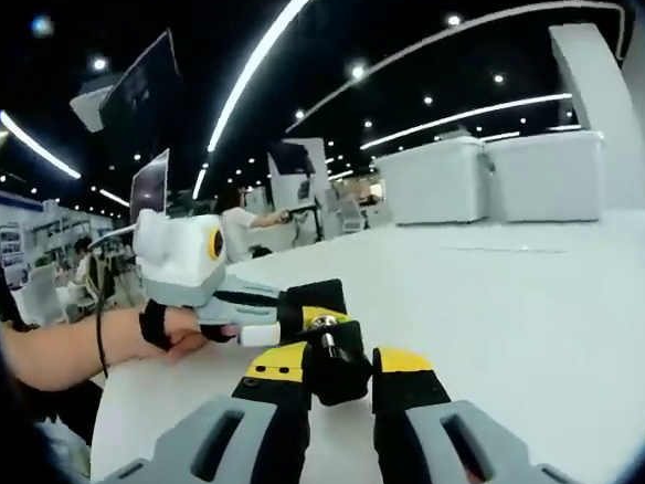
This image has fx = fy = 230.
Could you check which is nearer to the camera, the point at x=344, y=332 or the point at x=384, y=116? point at x=344, y=332
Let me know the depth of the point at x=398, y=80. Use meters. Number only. 3.18
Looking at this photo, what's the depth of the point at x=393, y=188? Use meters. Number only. 0.86
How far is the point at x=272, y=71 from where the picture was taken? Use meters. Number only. 2.59
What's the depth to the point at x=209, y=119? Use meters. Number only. 3.14
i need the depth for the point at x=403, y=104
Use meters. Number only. 3.91
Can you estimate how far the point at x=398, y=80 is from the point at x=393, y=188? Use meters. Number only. 3.63
